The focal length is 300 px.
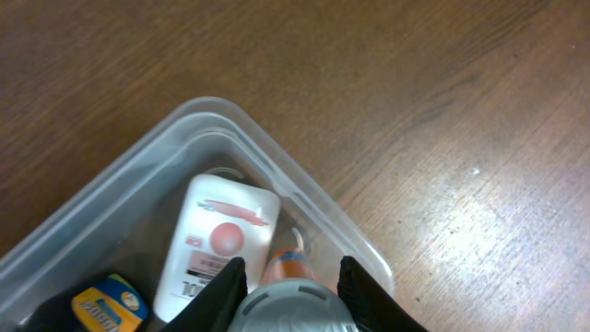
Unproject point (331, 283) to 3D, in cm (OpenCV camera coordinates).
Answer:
(2.8, 9.2, 23.6)

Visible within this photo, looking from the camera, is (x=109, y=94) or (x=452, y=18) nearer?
(x=109, y=94)

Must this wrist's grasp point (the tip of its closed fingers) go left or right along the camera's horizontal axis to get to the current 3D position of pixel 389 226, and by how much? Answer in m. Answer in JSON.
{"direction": "right", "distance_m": 0.078}

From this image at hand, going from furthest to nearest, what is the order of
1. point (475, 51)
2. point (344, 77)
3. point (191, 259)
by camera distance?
1. point (475, 51)
2. point (344, 77)
3. point (191, 259)

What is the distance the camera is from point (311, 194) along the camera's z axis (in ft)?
0.779

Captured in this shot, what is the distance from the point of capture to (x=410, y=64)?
26.0 cm

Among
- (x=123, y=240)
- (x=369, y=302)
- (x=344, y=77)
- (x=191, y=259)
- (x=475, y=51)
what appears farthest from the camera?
(x=475, y=51)

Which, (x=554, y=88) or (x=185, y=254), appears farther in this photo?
(x=554, y=88)

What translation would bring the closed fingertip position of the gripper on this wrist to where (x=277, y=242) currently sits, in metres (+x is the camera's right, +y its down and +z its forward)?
(-0.013, 0.024, 0.136)

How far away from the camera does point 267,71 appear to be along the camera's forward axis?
0.240 meters

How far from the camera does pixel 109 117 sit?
0.219 m

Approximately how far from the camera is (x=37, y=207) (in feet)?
0.680

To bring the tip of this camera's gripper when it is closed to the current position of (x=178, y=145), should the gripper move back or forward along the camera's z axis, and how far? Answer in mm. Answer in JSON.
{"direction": "forward", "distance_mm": 50}

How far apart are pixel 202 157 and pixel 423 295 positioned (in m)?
0.212

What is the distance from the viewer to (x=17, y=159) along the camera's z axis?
0.208 m

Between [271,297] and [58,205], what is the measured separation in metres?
0.211

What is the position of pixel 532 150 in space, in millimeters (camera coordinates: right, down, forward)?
(219, -15, 273)

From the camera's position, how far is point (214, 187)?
0.631 ft

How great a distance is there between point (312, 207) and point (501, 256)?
17.7 centimetres

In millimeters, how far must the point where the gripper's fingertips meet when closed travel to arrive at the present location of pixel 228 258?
107

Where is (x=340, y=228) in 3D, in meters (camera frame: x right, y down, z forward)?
(0.036, 0.049, 0.241)

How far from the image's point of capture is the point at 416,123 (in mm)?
257

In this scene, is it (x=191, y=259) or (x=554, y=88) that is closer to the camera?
(x=191, y=259)

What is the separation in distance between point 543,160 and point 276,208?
25.5cm

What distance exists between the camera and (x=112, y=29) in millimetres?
224

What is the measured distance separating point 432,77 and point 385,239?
0.481 feet

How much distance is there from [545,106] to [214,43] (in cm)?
30.5
